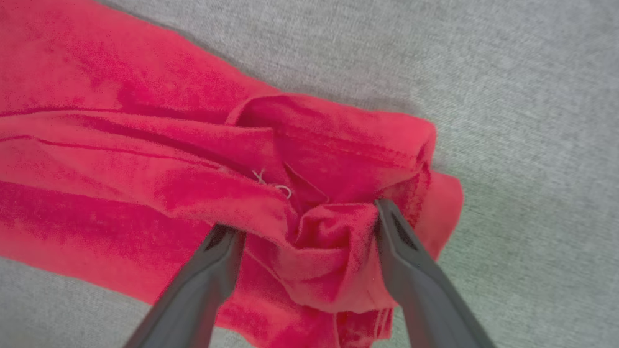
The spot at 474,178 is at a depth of 123 mm.
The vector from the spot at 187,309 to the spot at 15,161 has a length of 116 mm.
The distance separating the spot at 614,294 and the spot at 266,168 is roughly 149 mm.
